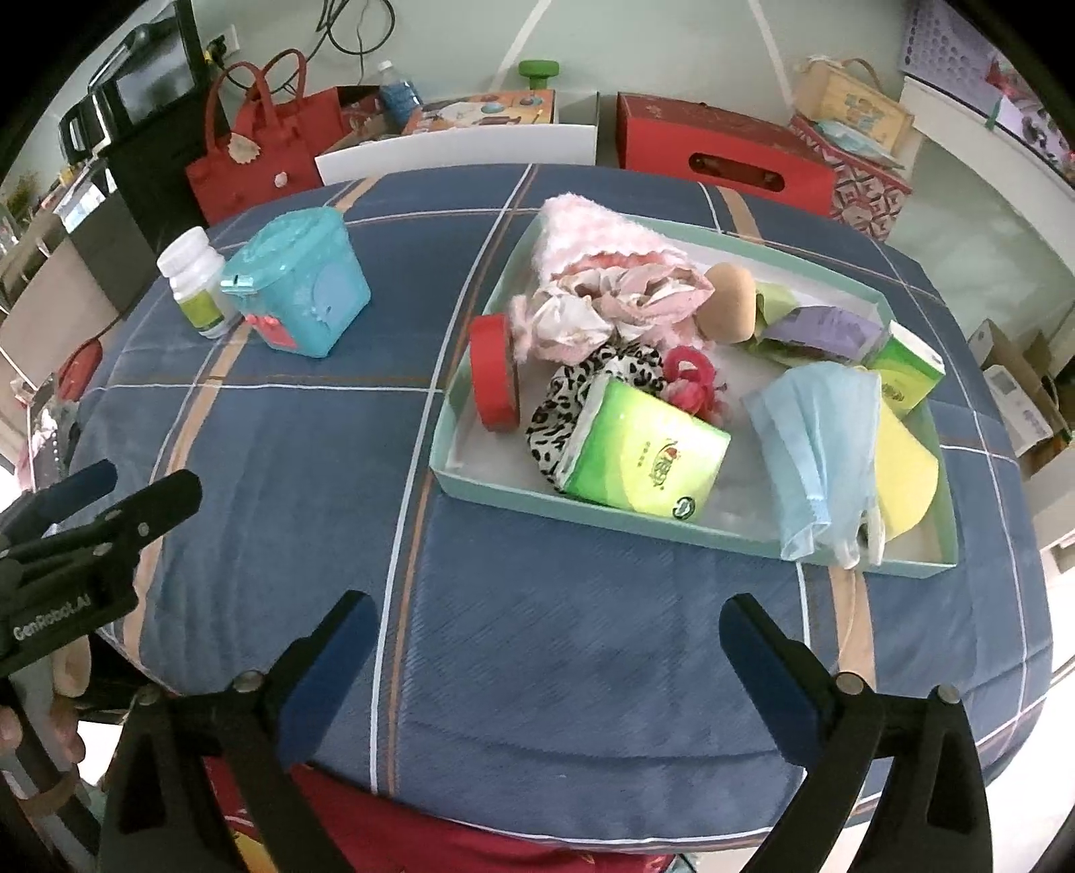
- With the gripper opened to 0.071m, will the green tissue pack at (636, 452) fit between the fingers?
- Yes
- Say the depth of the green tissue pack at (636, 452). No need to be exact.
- ~0.15m
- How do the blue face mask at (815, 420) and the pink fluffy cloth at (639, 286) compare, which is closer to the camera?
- The blue face mask
